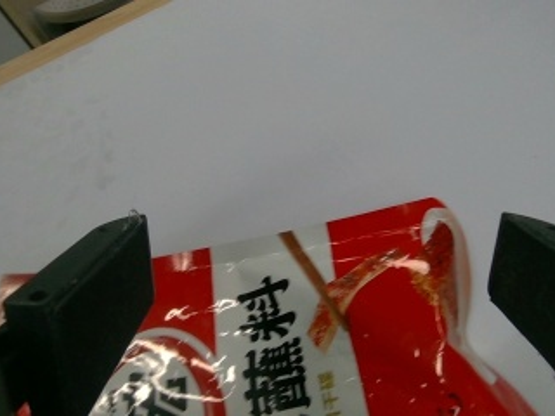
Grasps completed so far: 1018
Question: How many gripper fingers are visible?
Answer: Two gripper fingers are visible.

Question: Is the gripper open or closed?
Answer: It is open.

Question: The spot at (x=217, y=97): less than 60 cm from camera?
Answer: yep

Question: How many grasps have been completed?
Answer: 1018 grasps have been completed so far.

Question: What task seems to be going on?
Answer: The gripper seems to be about to pick up a red and white food packet.

